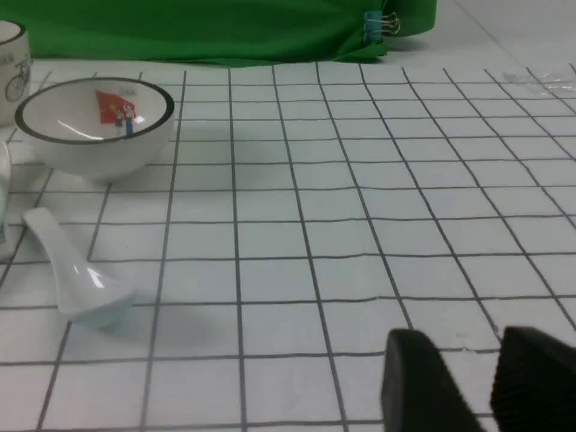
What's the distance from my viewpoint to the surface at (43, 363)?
~26.5 cm
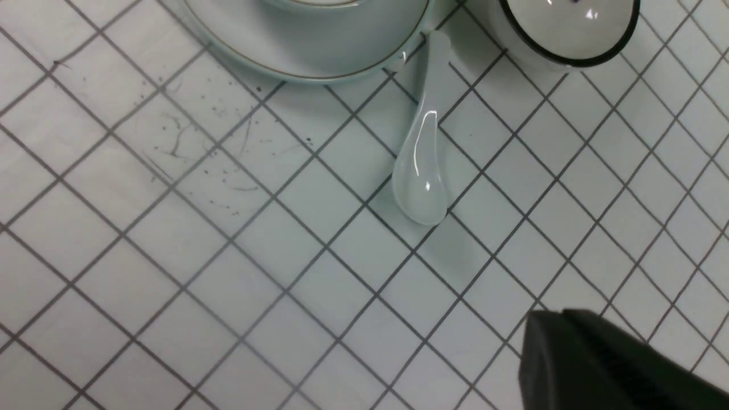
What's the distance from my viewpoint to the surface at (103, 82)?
~31.3 cm
